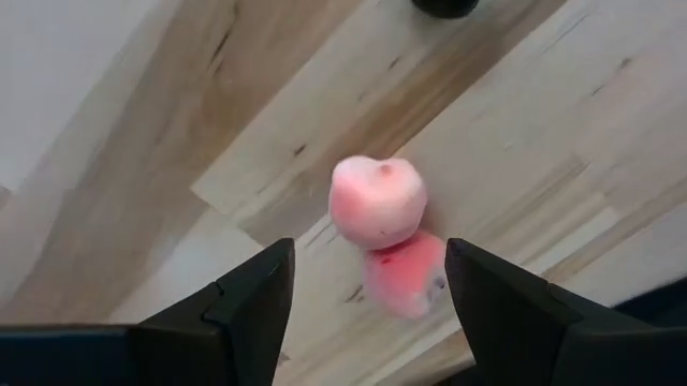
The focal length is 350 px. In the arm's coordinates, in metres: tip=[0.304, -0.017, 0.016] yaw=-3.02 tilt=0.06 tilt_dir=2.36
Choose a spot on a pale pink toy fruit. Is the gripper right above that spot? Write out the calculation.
Pale pink toy fruit: pixel (378, 193)
Spot straight below the gripper: (376, 250)
Error right in the image: about -0.001 m
Error up in the image: about 0.019 m
Image right, in the arm's axes = (cos(yaw), sin(yaw)) = (cos(-3.02), sin(-3.02)) = (-0.993, -0.121)
Image up, in the arm's axes = (-sin(yaw), cos(yaw)) = (0.121, -0.993)
Move = error right * image right + error up * image up = -0.001 * (-0.993, -0.121) + 0.019 * (0.121, -0.993) = (0.003, -0.019) m
Goal = tip + move = (0.304, -0.017) + (0.003, -0.019) = (0.307, -0.036) m
Length of the move = sqrt(0.003^2 + (-0.019)^2) = 0.019 m
Lined up (within 0.02 m)? 0.019 < 0.02, so yes
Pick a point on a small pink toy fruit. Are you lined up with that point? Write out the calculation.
Small pink toy fruit: pixel (404, 267)
Spot straight below the gripper: (376, 250)
Error right in the image: about 0.009 m
Error up in the image: about -0.008 m
Image right, in the arm's axes = (cos(yaw), sin(yaw)) = (cos(-3.02), sin(-3.02)) = (-0.993, -0.121)
Image up, in the arm's axes = (-sin(yaw), cos(yaw)) = (0.121, -0.993)
Move = error right * image right + error up * image up = 0.009 * (-0.993, -0.121) + (-0.008) * (0.121, -0.993) = (-0.010, 0.007) m
Goal = tip + move = (0.304, -0.017) + (-0.010, 0.007) = (0.294, -0.010) m
Length of the move = sqrt((-0.010)^2 + 0.007^2) = 0.012 m
Lined up (within 0.02 m)? 0.012 < 0.02, so yes
